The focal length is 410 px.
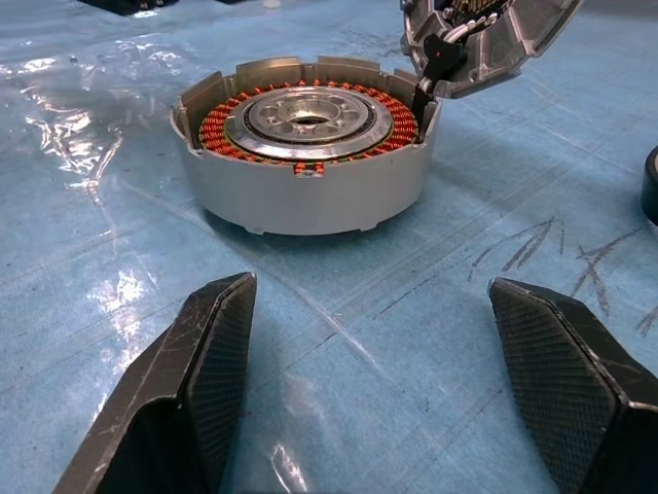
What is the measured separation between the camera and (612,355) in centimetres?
6.6

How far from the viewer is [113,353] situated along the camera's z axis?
0.106 meters

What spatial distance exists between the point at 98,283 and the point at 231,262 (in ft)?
0.137

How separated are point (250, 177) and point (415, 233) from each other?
0.198ft

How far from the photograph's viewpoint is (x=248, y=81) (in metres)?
0.171

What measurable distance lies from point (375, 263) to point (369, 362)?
0.118 ft

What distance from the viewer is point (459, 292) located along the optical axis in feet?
0.390

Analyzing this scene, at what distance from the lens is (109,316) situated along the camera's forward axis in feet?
0.379

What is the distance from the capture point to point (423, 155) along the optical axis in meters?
0.127

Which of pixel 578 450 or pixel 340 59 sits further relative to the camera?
pixel 340 59

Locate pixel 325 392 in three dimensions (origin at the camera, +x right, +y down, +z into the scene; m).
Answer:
(0.000, 0.034, 0.097)

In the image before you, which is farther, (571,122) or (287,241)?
(571,122)

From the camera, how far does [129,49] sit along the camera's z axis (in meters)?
0.317

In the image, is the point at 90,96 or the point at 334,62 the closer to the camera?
the point at 334,62

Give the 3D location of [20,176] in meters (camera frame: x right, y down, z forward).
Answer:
(-0.134, -0.032, 0.176)

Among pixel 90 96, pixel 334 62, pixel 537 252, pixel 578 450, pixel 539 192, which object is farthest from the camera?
pixel 90 96

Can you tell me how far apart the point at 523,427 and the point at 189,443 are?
7.0cm

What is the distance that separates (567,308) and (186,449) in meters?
0.073

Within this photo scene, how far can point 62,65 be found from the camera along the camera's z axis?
291 mm

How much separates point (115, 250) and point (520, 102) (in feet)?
0.691

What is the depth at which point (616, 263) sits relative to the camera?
0.126 metres

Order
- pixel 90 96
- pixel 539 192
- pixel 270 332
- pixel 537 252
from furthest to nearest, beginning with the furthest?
pixel 90 96
pixel 539 192
pixel 537 252
pixel 270 332

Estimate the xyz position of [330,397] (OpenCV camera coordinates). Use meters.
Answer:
(0.001, 0.035, 0.095)
